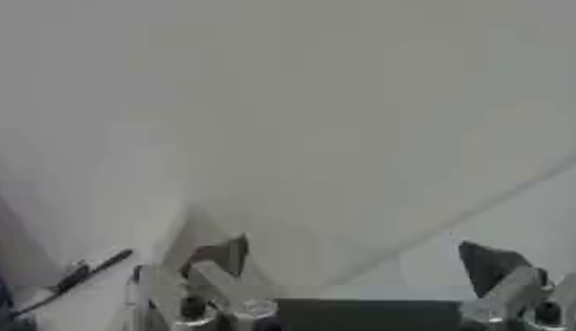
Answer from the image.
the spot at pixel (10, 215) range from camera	77.0 cm
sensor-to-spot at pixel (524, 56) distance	62.1 cm
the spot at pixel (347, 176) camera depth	70.0 cm
